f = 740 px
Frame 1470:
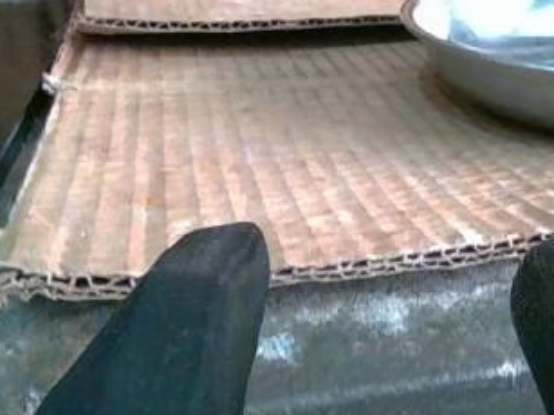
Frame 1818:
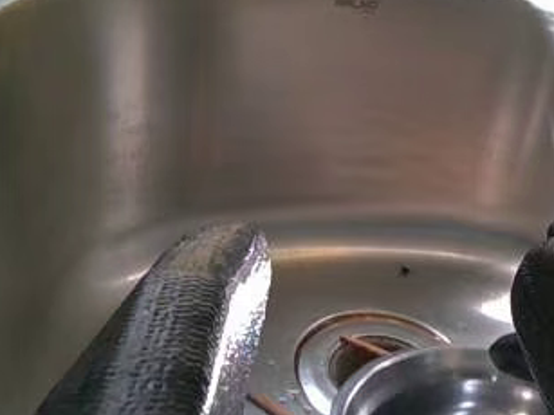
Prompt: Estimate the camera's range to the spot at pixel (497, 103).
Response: 50.4 centimeters

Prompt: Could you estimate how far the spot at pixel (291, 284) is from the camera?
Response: 50.4 centimeters

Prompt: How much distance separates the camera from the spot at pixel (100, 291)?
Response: 43.5 centimeters

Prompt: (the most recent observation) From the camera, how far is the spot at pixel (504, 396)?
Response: 38.3 centimeters

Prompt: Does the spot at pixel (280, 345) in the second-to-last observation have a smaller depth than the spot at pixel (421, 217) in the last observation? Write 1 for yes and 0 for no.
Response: 1

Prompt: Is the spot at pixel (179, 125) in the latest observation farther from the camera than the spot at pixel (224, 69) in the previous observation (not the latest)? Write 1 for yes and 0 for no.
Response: 1

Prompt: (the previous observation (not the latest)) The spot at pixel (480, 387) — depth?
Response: 13.8 centimeters

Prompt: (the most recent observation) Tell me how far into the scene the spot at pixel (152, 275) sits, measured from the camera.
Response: 8.2 centimeters

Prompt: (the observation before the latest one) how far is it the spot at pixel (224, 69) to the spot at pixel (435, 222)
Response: 15.2 centimeters

